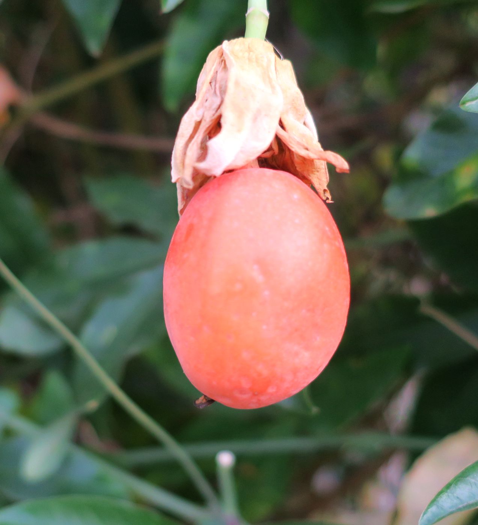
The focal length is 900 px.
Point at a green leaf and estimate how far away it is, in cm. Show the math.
Position in the image: (121, 329)
Edges: (77, 399), (162, 266)
Size in the image = sqrt((162 - 77)^2 + (399 - 266)^2) = 158 px
Physical size ≈ 5.4 cm
Depth = focal length * physical size / size in the image = 900 * 5.4 / 158 = 30.8 cm
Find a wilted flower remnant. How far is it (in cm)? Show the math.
Position in the image: (248, 122)
Edges: (186, 112), (345, 161)
Size in the image = sqrt((345 - 186)^2 + (161 - 112)^2) = 166 px
Physical size ≈ 3.7 cm
Depth = focal length * physical size / size in the image = 900 * 3.7 / 166 = 20.1 cm
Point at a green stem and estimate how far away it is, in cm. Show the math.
Position in the image: (278, 447)
Edges: (109, 455), (435, 440)
Size in the image = sqrt((435 - 109)^2 + (455 - 440)^2) = 326 px
Physical size ≈ 11.5 cm
Depth = focal length * physical size / size in the image = 900 * 11.5 / 326 = 31.7 cm
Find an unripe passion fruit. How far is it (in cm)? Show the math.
Position in the image: (254, 287)
Edges: (248, 407), (263, 170)
Size in the image = sqrt((263 - 248)^2 + (407 - 170)^2) = 237 px
Physical size ≈ 5.0 cm
Depth = focal length * physical size / size in the image = 900 * 5.0 / 237 = 19.0 cm
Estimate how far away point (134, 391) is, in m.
0.386
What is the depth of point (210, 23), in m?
0.276
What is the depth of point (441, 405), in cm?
31.6
